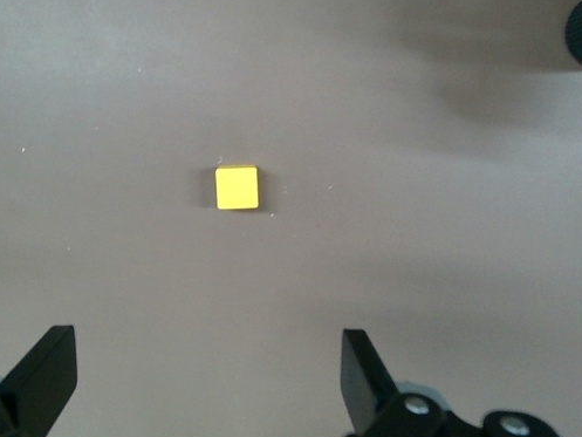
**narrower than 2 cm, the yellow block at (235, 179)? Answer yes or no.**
no

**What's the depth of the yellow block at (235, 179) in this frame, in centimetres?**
around 55.6 cm

